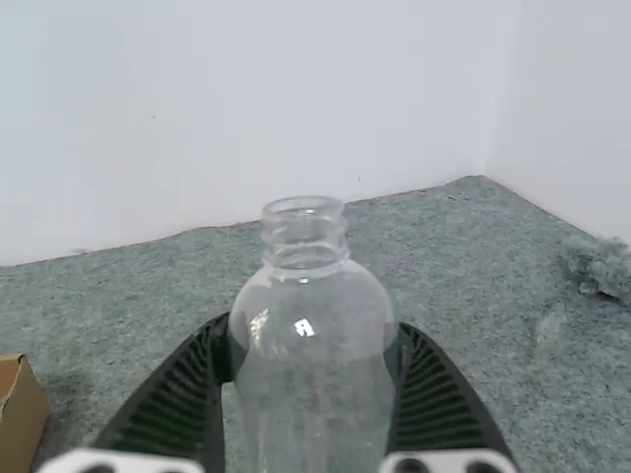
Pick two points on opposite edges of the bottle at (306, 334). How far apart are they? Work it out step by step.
True size ≈ 4.4 cm
Edges: (230, 334), (396, 334)
Size in pixels = 396 - 230 = 166 px
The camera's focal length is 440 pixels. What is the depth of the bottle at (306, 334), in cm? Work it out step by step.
Depth = focal length * true size / size in pixels = 440 * 4.4 / 166 = 11.7 cm
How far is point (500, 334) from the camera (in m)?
0.367
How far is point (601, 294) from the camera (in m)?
0.412
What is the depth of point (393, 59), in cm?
52.5
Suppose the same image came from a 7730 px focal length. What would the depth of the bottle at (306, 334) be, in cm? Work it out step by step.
Depth = focal length * true size / size in pixels = 7730 * 4.4 / 166 = 204.9 cm
